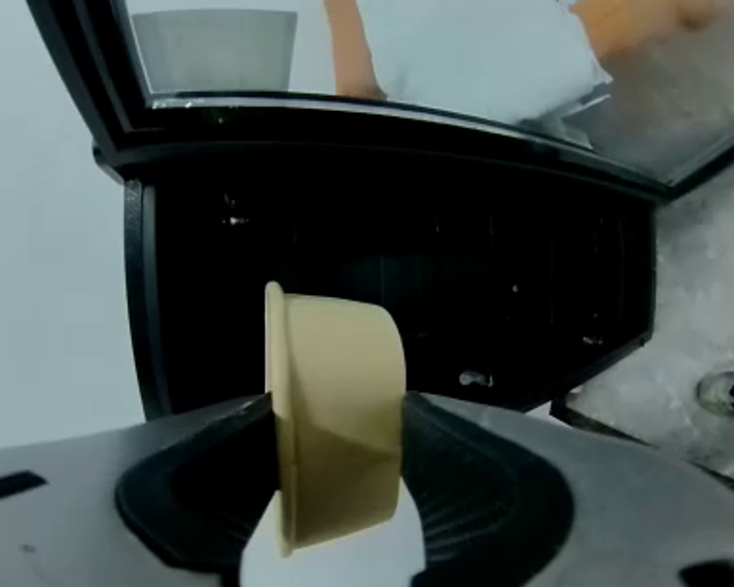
Prompt: How far from the camera would you say point x=153, y=210 is? A rough figure will do.
Response: It's 22 centimeters away.

Prompt: What is the depth value of the container at x=336, y=414? A rough figure will do.
Response: 10 centimeters or so.

Prompt: How distant is point x=368, y=445 from the container at x=336, y=414? A rough figure will do.
Response: It's about 2 centimeters.

Prompt: For this image, determine the depth of point x=368, y=445. A rough figure will do.
Response: Roughly 10 centimeters.

Prompt: Distance from camera to point x=136, y=332: does it exceed 52 centimeters?
Response: No.

Prompt: If you measured straight from point x=286, y=56 to point x=153, y=210 with a ruler, what would you get? A rough figure will do.
Response: Somewhere around 18 centimeters.

Prompt: Which object lies further away from the lens, point x=132, y=37 or point x=286, y=56?
Response: Point x=286, y=56 is deeper.

Prompt: What's the camera depth reading for point x=128, y=44? A rough figure will do.
Response: 10 centimeters.

